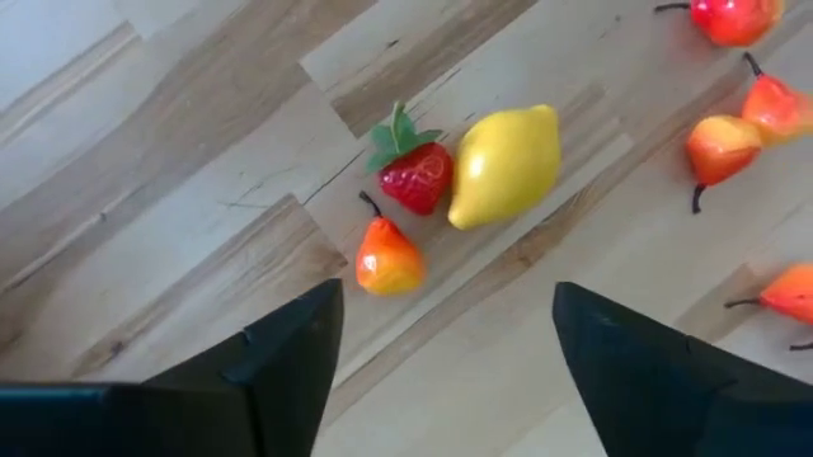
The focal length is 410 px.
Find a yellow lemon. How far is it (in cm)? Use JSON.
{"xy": [506, 161], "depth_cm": 16.6}
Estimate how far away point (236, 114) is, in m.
0.18
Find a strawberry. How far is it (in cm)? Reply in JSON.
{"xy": [416, 172], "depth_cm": 17.0}
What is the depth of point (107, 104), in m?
0.18
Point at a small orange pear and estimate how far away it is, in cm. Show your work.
Position in the image: (386, 258)
Edge pixels: (356, 269), (399, 230)
Size in the image = sqrt((399 - 356)^2 + (269 - 230)^2) = 58 px
Physical size ≈ 2.6 cm
Distance = focal length * physical size / size in the image = 410 * 2.6 / 58 = 18.4 cm
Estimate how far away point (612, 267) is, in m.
0.22
